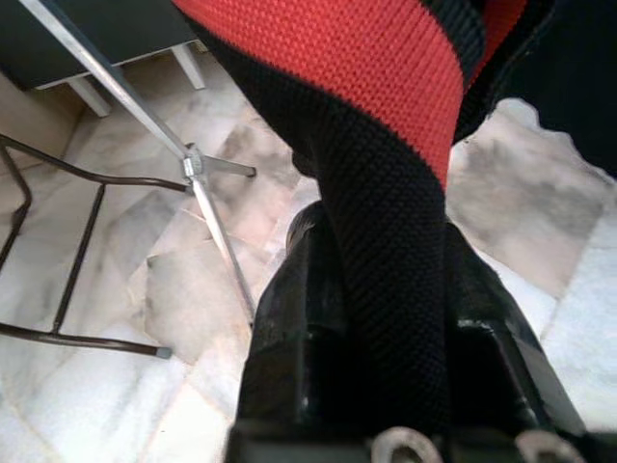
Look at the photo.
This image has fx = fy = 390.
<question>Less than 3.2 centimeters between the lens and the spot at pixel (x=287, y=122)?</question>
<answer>no</answer>
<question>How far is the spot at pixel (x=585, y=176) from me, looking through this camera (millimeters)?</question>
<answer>843</answer>
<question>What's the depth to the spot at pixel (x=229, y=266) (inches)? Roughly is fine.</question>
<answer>31</answer>
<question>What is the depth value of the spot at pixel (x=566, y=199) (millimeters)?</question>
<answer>828</answer>
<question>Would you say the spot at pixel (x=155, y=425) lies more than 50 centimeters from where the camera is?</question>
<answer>yes</answer>
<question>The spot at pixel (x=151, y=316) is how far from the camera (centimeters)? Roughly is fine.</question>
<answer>93</answer>
